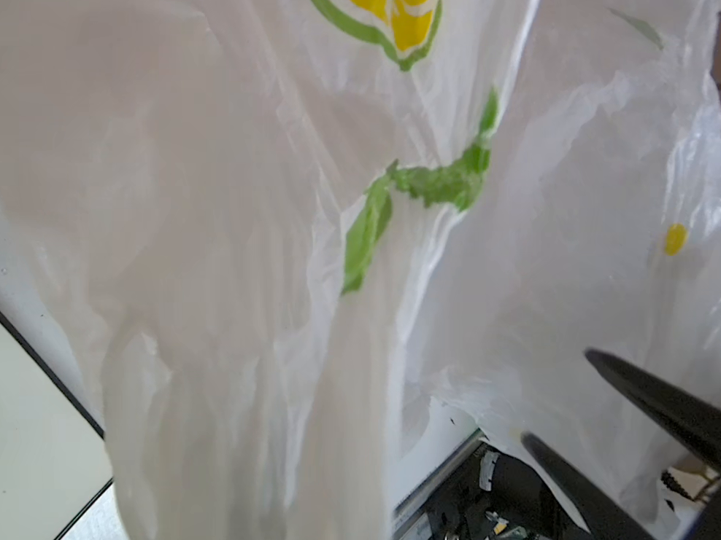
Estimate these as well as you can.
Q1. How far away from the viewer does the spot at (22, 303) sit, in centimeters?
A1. 25.4

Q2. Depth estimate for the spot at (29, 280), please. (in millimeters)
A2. 254

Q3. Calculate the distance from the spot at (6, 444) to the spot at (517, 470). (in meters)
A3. 0.443

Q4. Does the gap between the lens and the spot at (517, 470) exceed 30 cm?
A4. yes

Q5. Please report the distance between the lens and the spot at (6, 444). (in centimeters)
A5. 24.5

